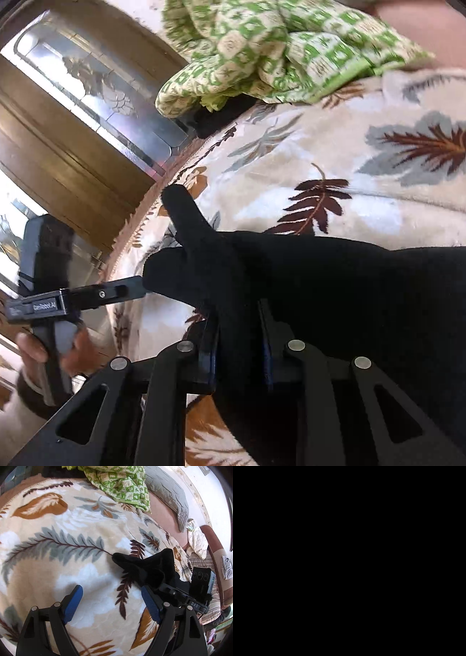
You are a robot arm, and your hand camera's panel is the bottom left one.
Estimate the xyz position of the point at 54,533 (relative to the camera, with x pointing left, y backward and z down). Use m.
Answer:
(0.102, -0.130, -0.049)

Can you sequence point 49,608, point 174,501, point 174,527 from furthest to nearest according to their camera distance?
point 174,527, point 174,501, point 49,608

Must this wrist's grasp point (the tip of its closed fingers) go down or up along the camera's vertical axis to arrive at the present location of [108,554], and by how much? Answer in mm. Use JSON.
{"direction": "up", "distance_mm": 48}

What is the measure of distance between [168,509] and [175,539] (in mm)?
289

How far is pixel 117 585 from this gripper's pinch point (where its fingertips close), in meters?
0.038

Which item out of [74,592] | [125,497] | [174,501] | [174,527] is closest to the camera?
[74,592]

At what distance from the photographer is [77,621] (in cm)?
10.1

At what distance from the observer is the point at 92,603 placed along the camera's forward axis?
125 millimetres

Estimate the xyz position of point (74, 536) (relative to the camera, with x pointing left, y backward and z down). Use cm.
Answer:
(7.1, -15.6, -4.6)

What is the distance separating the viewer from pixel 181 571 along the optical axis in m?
0.448

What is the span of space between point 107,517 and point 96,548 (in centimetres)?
11.8

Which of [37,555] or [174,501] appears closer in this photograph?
[37,555]

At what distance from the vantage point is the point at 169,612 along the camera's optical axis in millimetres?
58

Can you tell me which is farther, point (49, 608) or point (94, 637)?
point (94, 637)

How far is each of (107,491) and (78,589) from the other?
388 millimetres

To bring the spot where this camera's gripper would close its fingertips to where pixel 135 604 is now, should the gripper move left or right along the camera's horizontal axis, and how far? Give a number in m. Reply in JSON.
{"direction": "right", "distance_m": 0.050}

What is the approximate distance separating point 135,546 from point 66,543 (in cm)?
18.7

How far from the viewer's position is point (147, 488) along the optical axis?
37.9 cm

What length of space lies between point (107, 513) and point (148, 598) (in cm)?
24.7

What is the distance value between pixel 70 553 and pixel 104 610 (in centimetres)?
10.8

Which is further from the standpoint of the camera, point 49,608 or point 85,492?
point 85,492

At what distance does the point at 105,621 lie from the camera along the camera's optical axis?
12.3 centimetres

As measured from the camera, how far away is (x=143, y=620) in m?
0.160

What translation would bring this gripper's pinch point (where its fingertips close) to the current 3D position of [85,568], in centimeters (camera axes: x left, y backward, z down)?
(4.2, -1.2, -2.3)

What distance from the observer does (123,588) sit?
6.69 inches

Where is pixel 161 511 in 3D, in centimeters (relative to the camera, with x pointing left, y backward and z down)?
(-34.2, -48.7, -34.7)

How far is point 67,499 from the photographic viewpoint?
18.3cm
